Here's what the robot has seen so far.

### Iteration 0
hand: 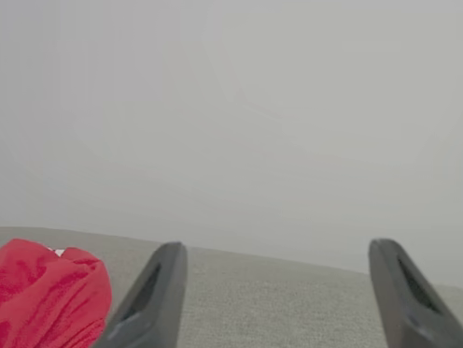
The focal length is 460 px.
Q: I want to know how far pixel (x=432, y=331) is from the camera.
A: 2.7 inches
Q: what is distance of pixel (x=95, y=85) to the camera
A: 22.2 inches

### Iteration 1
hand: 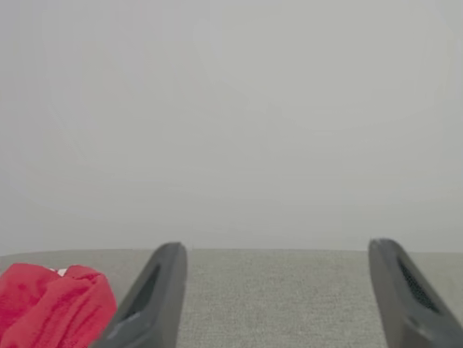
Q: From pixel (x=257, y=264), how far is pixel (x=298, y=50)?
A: 10.3 inches
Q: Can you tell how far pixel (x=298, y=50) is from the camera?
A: 21.3 inches
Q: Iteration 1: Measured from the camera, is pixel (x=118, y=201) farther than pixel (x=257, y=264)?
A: yep
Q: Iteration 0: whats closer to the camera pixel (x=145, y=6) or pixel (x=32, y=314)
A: pixel (x=32, y=314)
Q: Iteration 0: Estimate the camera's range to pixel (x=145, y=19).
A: 21.0 inches
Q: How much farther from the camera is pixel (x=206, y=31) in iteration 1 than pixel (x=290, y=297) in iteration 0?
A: 5.4 inches
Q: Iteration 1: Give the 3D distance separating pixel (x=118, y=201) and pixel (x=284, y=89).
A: 10.0 inches
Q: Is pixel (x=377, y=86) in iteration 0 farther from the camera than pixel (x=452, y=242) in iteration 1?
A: nope
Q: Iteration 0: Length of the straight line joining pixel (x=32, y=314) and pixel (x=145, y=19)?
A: 14.2 inches
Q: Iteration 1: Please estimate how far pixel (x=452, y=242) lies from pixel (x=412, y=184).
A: 4.6 inches
